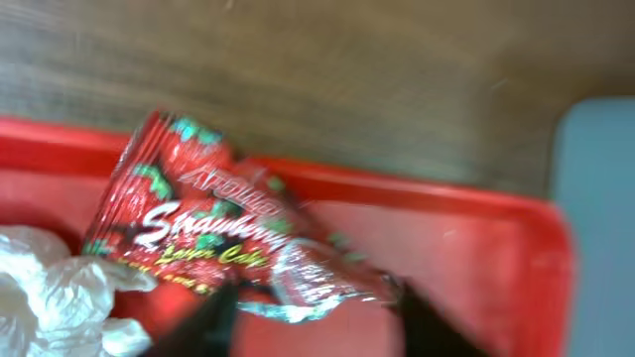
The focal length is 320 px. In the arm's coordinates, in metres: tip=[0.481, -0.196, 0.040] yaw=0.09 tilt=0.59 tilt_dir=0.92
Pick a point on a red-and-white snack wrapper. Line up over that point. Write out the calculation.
Red-and-white snack wrapper: at (217, 233)
Going straight down, the gripper lands at: (297, 278)
Gap right in the image: about -0.024 m
Gap up in the image: about 0.015 m
Image right, in the arm's axes = (cos(yaw), sin(yaw)) = (cos(0.09), sin(0.09)) = (0.996, 0.090)
Image up, in the arm's axes = (-sin(yaw), cos(yaw)) = (-0.090, 0.996)
Move = gap right * image right + gap up * image up = -0.024 * (0.996, 0.090) + 0.015 * (-0.090, 0.996) = (-0.025, 0.013) m
New position = tip + move = (0.481, -0.196) + (-0.025, 0.013) = (0.456, -0.183) m
Distance to move = sqrt((-0.025)^2 + 0.013^2) = 0.028 m
Lined up before moving (within 0.02 m)? 0.028 >= 0.02, so no
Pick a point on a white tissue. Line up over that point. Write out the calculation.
White tissue: at (51, 293)
Going straight down, the gripper lands at: (297, 278)
Gap right in the image: about -0.068 m
Gap up in the image: about 0.003 m
Image right, in the arm's axes = (cos(yaw), sin(yaw)) = (cos(0.09), sin(0.09)) = (0.996, 0.090)
Image up, in the arm's axes = (-sin(yaw), cos(yaw)) = (-0.090, 0.996)
Move = gap right * image right + gap up * image up = -0.068 * (0.996, 0.090) + 0.003 * (-0.090, 0.996) = (-0.068, -0.003) m
New position = tip + move = (0.481, -0.196) + (-0.068, -0.003) = (0.413, -0.199) m
Distance to move = sqrt((-0.068)^2 + (-0.003)^2) = 0.068 m
Lined up before moving (within 0.02 m)? 0.068 >= 0.02, so no
